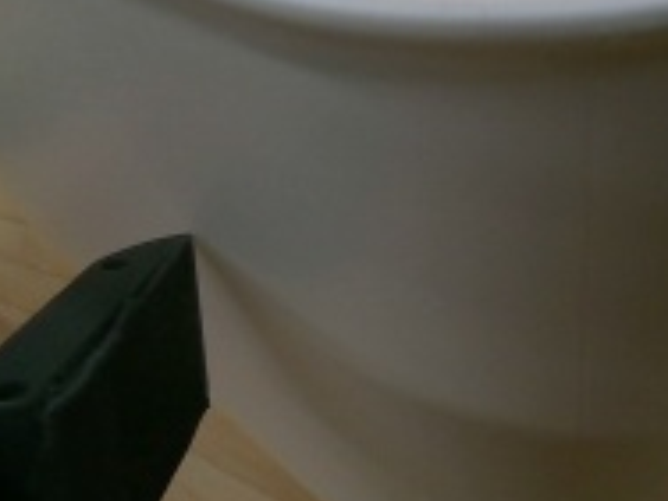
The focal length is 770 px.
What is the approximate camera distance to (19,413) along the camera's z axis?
0.212 ft

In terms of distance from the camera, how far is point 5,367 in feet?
0.232

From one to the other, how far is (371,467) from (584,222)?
0.072 metres

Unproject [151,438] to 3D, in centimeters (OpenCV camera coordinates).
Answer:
(-1.8, 1.9, 8.3)

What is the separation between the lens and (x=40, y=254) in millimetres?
262

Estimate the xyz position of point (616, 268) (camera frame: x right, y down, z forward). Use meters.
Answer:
(0.025, 0.002, 0.066)

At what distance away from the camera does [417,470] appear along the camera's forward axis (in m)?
0.101

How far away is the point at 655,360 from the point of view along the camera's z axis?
75 millimetres

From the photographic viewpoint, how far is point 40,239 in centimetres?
26.6

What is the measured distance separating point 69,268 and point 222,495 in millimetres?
98

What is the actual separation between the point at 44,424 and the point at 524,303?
40 mm

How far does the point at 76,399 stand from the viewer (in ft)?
0.225

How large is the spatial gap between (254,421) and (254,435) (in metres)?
0.013

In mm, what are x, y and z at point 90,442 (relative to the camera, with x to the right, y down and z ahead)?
(-21, 17, 71)

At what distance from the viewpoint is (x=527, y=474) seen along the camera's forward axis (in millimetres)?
89

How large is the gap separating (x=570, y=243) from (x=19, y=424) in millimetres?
46

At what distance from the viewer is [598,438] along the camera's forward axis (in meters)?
0.095
